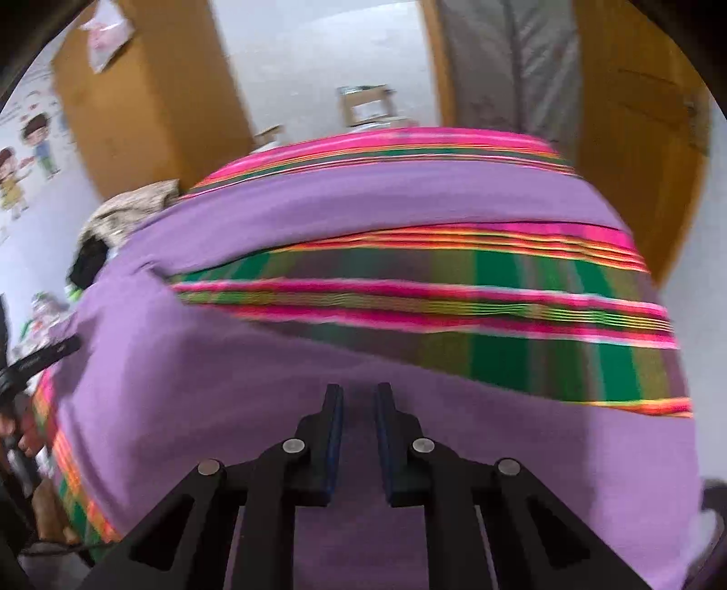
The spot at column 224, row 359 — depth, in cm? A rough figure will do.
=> 15 cm
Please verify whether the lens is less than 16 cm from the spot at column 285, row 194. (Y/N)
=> N
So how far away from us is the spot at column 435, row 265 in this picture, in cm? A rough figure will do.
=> 18 cm
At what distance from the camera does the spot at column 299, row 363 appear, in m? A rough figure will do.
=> 0.14 m
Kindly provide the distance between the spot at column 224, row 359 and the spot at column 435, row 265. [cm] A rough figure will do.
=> 15 cm
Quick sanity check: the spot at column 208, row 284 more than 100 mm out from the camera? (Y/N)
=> Y
